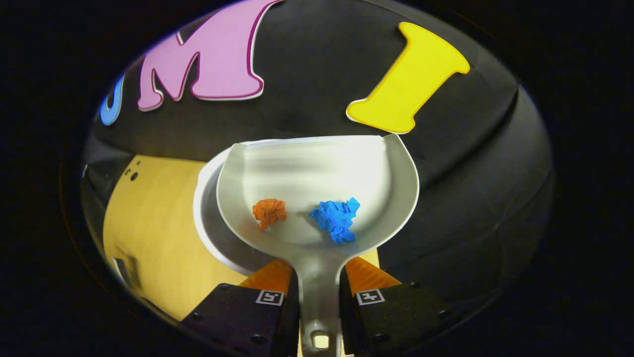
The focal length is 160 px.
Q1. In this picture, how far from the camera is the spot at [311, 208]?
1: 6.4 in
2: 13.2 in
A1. 1

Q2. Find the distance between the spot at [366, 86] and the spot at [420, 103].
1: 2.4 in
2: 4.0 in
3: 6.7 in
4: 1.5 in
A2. 2

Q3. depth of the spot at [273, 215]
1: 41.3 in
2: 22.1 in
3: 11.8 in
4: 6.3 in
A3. 4

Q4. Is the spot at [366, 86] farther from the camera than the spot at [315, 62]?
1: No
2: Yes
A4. 2

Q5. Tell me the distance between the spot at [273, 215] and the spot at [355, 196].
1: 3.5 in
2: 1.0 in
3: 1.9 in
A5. 1

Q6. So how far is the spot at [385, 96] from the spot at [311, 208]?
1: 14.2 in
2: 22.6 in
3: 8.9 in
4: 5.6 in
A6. 3

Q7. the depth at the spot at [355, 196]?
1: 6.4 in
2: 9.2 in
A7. 1

